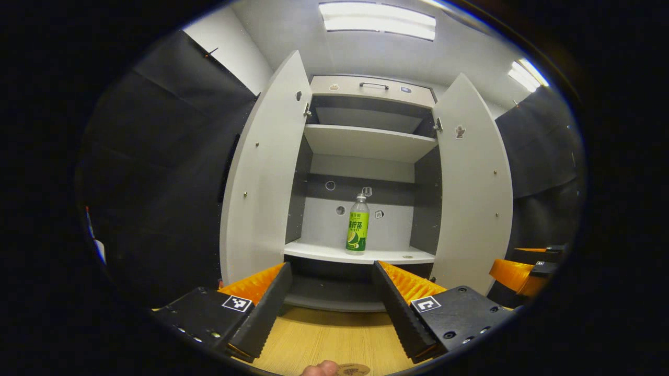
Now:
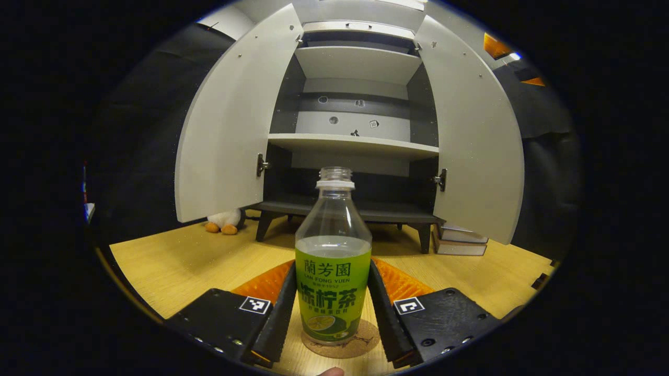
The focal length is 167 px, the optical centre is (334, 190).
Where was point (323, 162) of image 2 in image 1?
hidden
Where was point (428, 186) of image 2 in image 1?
hidden
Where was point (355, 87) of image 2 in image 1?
[363, 170]
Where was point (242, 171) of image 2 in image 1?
hidden
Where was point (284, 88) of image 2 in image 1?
[293, 187]
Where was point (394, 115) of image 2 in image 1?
[399, 203]
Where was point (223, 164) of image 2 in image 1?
hidden
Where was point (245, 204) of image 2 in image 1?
hidden
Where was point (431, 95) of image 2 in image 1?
[440, 197]
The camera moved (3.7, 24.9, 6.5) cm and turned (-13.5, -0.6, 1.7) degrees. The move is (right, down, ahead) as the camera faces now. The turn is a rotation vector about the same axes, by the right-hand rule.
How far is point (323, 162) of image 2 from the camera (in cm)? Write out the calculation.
Match in image 1: hidden, so can't triangulate
Estimated depth ≈ 61.9 cm
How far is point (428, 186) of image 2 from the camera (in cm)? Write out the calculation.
Match in image 1: hidden, so can't triangulate
Estimated depth ≈ 43.4 cm
